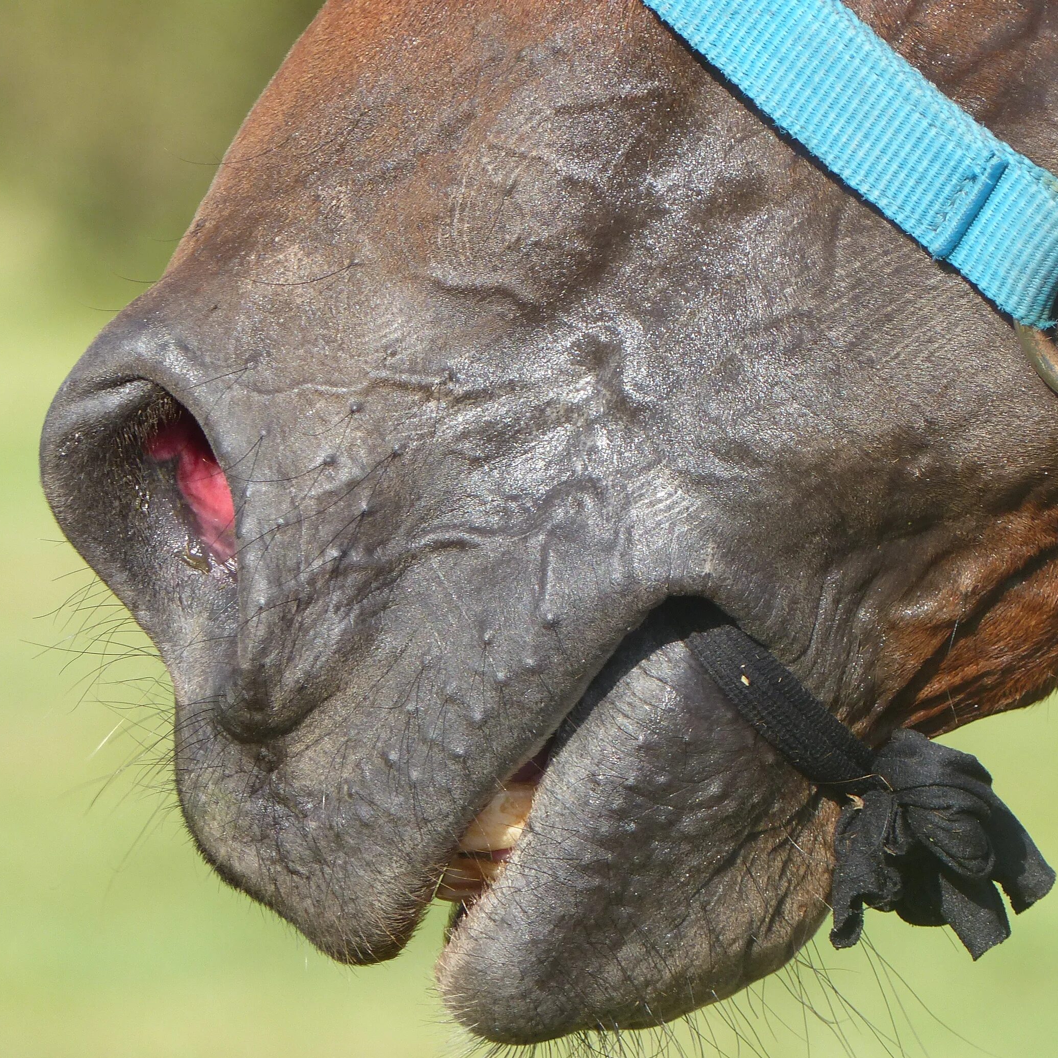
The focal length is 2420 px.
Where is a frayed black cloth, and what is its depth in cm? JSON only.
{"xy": [888, 798], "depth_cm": 59.9}
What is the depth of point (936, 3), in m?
0.562
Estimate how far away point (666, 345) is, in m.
0.558
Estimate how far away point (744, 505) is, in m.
0.562
